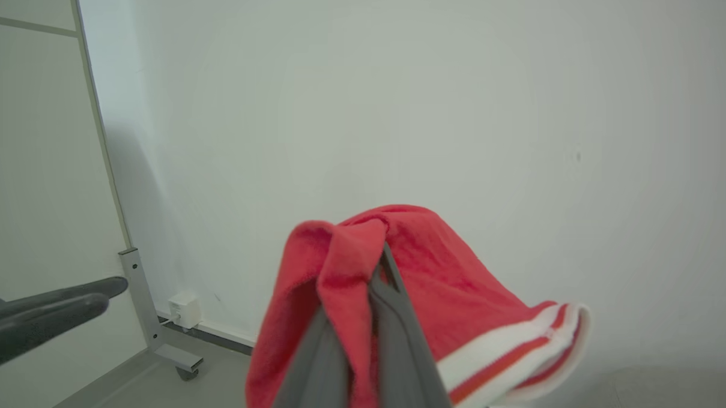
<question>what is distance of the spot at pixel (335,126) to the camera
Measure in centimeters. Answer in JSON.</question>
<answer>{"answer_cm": 56.5}</answer>
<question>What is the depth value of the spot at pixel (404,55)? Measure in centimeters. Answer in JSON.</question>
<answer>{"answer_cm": 48.3}</answer>
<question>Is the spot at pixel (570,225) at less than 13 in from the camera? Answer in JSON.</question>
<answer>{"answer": false}</answer>
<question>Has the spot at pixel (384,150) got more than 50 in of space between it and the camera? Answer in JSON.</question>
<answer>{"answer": false}</answer>
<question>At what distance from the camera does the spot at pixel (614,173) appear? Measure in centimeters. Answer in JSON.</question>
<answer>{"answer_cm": 40.9}</answer>
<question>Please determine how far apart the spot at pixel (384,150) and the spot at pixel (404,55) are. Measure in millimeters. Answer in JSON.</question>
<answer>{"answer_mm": 163}</answer>
